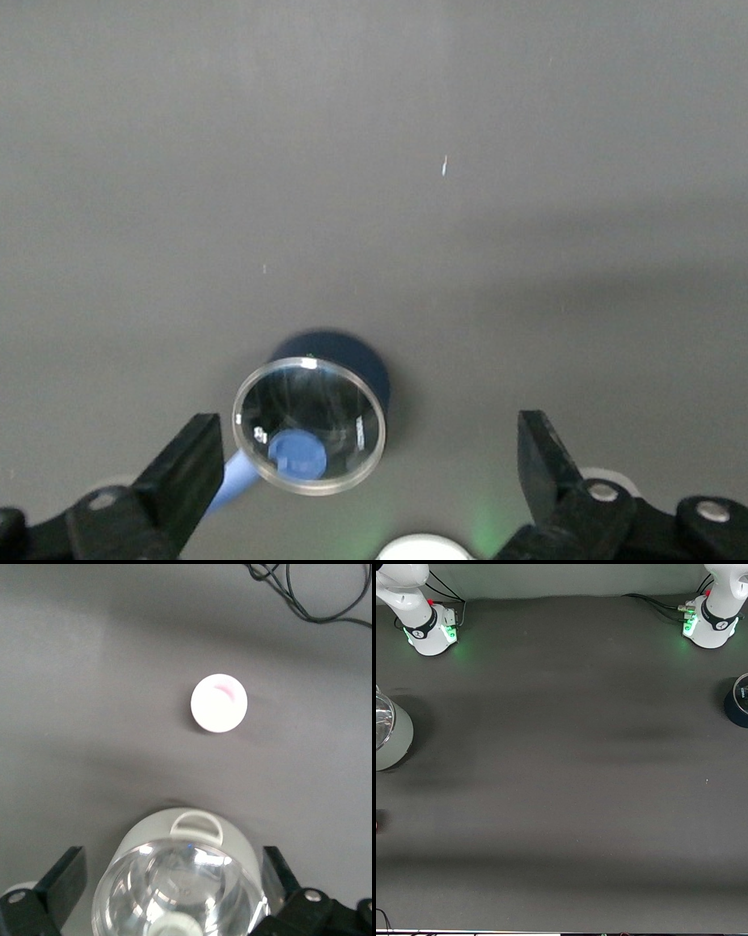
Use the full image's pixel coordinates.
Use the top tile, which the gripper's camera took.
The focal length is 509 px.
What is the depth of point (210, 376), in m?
0.651
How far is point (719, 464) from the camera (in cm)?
63.0
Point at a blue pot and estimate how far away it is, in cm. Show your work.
Location: (311, 424)
Opposite edges: (294, 493), (330, 331)
Span in the image = √((330 - 294)² + (493 - 331)²) = 166 px
Real span ≈ 18.5 cm
Depth = focal length · real span / span in the image = 509 · 18.5 / 166 = 56.7 cm
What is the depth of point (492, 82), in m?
0.519
